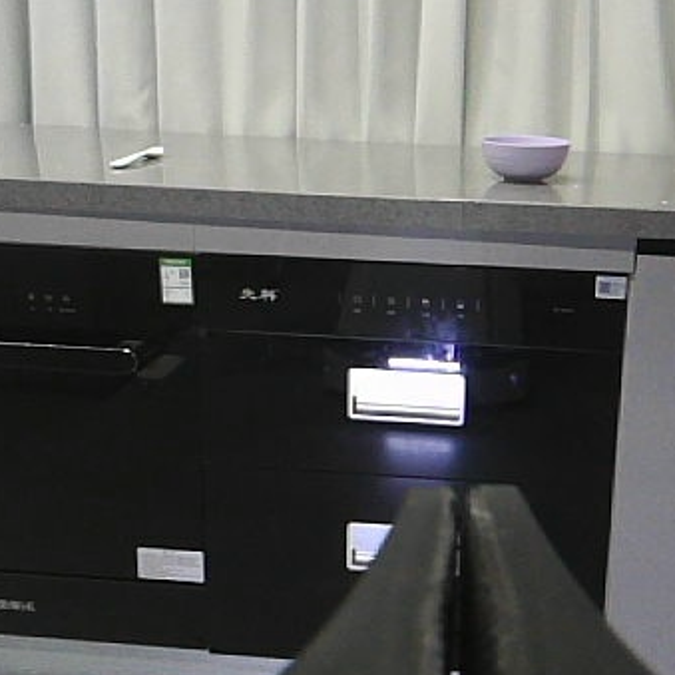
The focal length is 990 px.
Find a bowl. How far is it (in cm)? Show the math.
Location: (516, 156)
Edge pixels: (484, 159), (564, 159)
Span in pixels = 564 − 484 = 80 px
Physical span ≈ 11.3 cm
Depth = focal length × physical span ÷ span in pixels = 990 × 11.3 ÷ 80 = 139.8 cm
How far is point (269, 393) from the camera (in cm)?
138.9
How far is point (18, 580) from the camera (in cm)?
150.7
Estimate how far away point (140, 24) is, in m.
1.89
